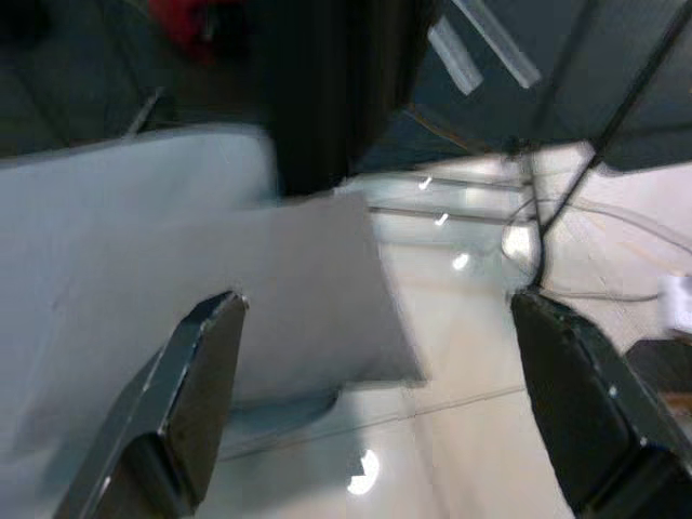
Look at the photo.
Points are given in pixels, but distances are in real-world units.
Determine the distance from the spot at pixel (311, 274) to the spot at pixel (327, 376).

~11.9 centimeters

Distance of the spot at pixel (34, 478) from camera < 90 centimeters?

Yep

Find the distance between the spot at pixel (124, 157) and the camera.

~80.1 centimeters

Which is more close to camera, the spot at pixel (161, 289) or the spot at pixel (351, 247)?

The spot at pixel (161, 289)

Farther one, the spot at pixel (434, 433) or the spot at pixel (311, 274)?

The spot at pixel (434, 433)

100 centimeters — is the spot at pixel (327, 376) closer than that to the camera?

Yep

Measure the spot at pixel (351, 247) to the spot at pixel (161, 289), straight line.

~23.1 centimeters

